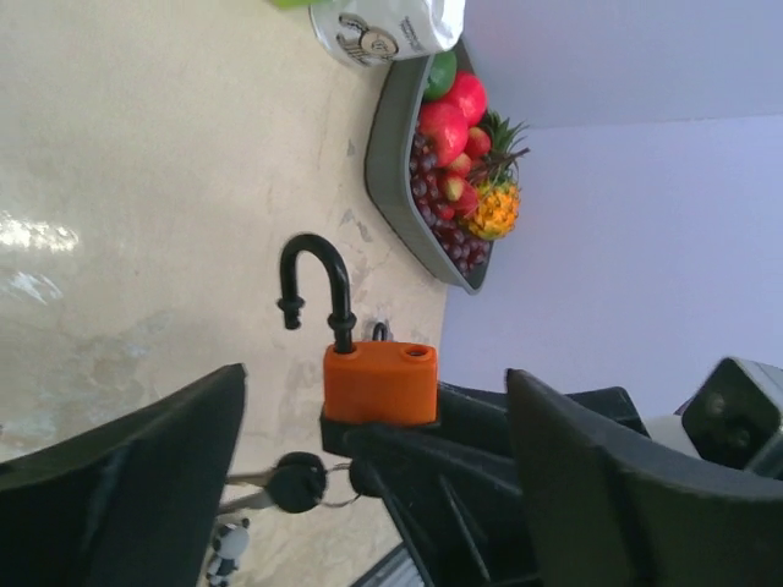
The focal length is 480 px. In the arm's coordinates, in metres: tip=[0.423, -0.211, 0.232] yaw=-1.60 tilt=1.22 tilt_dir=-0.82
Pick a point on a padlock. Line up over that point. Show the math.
Padlock: at (378, 383)
Where the gripper would land: (12, 319)
Offset right in the image: about 0.020 m
Offset up in the image: about -0.009 m
Image right, in the arm's axes = (cos(yaw), sin(yaw)) = (cos(-1.60), sin(-1.60)) = (-0.029, -1.000)
Image up, in the arm's axes = (-sin(yaw), cos(yaw)) = (1.000, -0.029)
Move = offset right * image right + offset up * image up = 0.020 * (-0.029, -1.000) + (-0.009) * (1.000, -0.029) = (-0.010, -0.020) m
New position = tip + move = (0.423, -0.211) + (-0.010, -0.020) = (0.413, -0.231) m
Length of the move = sqrt((-0.010)^2 + (-0.020)^2) = 0.022 m
Already lined up (within 0.02 m)? 0.022 >= 0.02, so no
